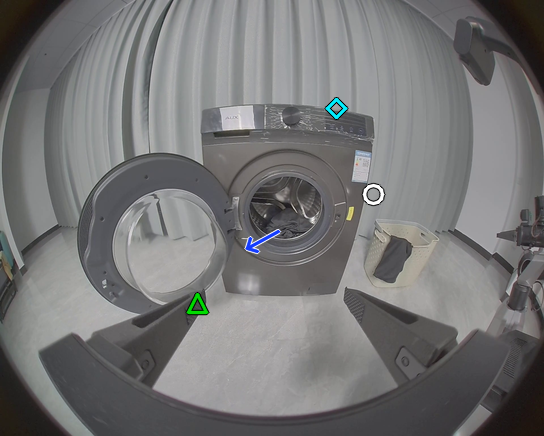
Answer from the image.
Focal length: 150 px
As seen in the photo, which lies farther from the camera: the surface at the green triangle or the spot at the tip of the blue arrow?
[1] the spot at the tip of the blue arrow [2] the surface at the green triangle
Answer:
1
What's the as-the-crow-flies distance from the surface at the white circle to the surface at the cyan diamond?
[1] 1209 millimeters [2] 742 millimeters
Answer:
2
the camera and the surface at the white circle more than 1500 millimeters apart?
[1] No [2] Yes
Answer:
1
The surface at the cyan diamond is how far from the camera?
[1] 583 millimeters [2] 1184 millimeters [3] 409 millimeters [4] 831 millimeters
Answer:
4
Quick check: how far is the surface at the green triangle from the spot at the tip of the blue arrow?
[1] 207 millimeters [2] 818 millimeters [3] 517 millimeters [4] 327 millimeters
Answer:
3
